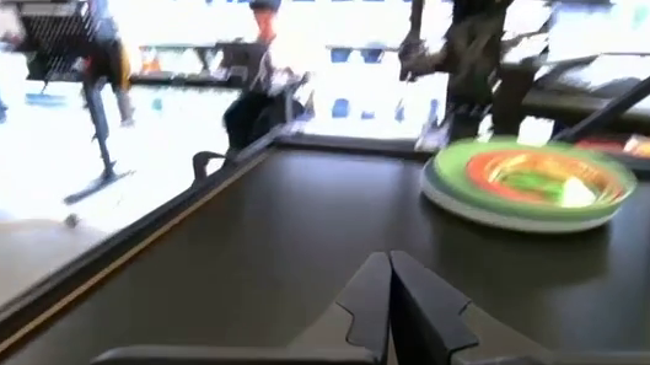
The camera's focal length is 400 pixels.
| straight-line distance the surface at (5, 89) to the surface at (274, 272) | 426.8 cm |
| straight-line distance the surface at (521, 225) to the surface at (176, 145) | 342.0 cm |
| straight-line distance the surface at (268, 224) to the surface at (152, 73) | 200.6 cm |
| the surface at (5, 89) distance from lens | 359.4 cm |
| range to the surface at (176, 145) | 350.2 cm |
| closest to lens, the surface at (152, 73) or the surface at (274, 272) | the surface at (274, 272) |
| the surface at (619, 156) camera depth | 67.3 cm |
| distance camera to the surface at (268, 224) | 49.0 cm |
